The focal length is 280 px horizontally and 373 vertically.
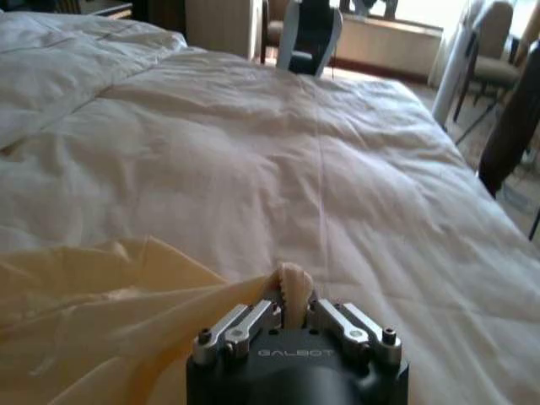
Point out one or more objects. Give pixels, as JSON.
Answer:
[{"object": "clothes", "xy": [293, 284]}]

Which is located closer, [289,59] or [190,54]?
[190,54]

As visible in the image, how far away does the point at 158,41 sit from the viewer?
107.0cm

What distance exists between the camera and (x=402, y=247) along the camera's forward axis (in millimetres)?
461

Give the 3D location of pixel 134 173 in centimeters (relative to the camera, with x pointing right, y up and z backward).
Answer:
(-26.4, 4.9, -52.0)

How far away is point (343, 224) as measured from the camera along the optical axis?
0.480 meters

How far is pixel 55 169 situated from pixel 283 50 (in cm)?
116.1

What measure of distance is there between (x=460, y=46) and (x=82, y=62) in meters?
2.977

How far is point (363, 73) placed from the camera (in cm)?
381.5

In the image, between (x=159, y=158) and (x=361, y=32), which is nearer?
(x=159, y=158)

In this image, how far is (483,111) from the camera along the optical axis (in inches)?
131.05

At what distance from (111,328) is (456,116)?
3.581m

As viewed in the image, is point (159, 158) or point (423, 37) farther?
point (423, 37)

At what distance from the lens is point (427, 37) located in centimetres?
360.5

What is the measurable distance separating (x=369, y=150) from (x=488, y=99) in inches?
156.92

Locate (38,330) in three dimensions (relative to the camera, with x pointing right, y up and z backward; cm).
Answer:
(-23.2, -9.1, -26.8)

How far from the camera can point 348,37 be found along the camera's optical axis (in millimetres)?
3699

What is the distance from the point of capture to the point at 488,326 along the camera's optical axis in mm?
373
